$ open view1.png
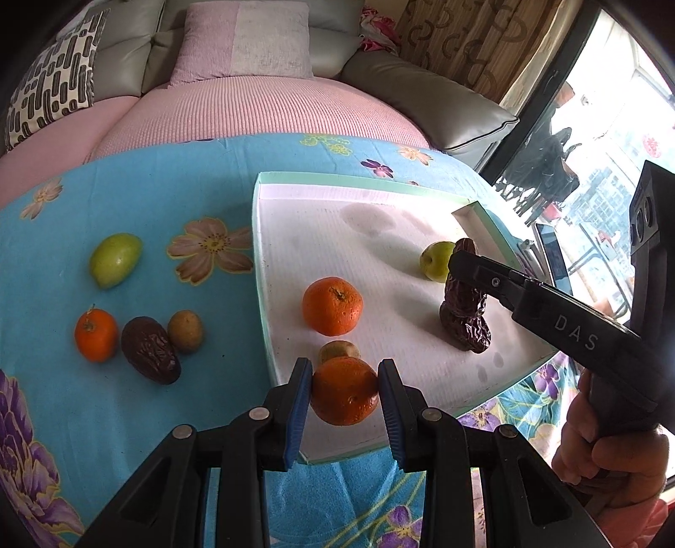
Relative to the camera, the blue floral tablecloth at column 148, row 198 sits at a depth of 19 cm.
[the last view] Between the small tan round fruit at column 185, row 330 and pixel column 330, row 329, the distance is 9 cm.
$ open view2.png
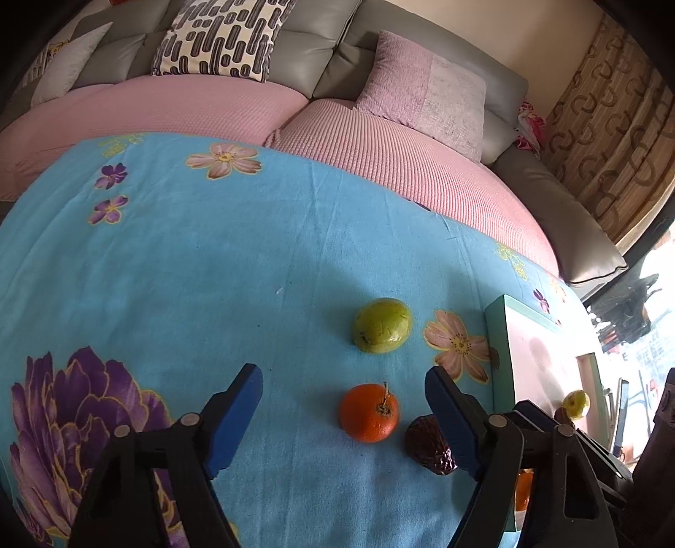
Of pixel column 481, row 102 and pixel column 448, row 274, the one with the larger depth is pixel column 481, row 102.
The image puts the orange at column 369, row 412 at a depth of 13 cm.
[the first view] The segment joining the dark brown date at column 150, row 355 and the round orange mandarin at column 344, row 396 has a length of 11 cm.
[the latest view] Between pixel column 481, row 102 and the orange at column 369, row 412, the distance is 91 cm.
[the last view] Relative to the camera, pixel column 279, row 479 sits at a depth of 11 cm.
